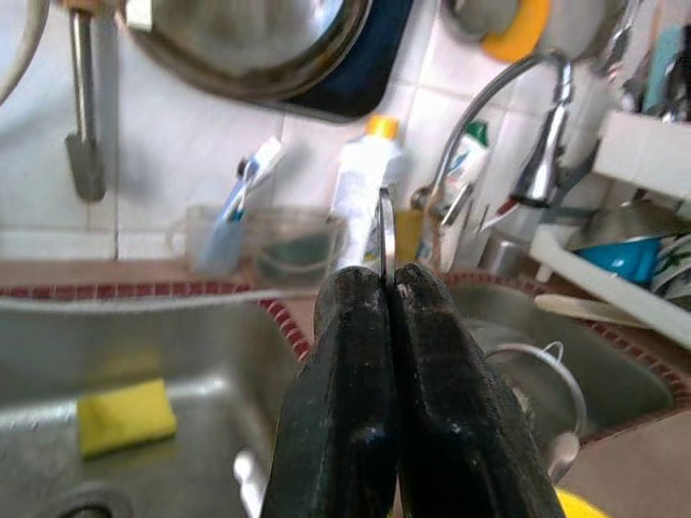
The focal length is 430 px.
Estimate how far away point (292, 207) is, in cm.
59.5
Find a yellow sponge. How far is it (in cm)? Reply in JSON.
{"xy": [131, 416], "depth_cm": 48.4}
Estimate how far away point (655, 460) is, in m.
0.409
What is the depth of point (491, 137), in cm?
73.2
